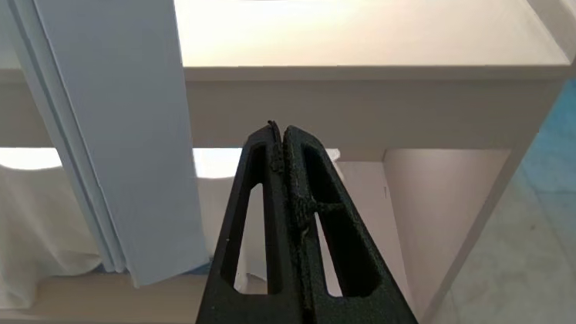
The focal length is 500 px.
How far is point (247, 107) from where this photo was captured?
0.433 m

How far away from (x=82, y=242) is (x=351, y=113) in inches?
19.36

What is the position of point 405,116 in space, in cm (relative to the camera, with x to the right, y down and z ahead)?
(10.3, -4.0, 45.8)

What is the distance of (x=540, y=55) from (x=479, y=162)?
175 mm

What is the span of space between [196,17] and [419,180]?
0.473 meters

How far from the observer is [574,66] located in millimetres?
422

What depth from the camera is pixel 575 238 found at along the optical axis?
4.642ft

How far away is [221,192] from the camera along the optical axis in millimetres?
645

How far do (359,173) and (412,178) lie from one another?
0.190m

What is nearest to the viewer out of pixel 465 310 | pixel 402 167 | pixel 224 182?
pixel 224 182

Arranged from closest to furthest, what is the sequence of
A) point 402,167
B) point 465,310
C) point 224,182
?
point 224,182 → point 402,167 → point 465,310

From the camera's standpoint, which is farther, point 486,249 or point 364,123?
point 486,249

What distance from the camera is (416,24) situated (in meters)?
0.451

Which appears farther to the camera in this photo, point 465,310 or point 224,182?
point 465,310

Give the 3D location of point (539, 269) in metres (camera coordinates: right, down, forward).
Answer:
(0.640, 0.277, 1.349)

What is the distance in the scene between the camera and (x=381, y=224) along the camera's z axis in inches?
35.87

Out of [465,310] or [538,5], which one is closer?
[538,5]

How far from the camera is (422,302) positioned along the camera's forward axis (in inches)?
30.39

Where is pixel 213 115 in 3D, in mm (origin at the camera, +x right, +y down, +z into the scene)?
(-66, -40, 436)

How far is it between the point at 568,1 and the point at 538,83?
0.223 feet

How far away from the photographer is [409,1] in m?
0.478

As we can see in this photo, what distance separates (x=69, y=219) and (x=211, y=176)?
0.238m

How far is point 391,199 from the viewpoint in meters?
0.951
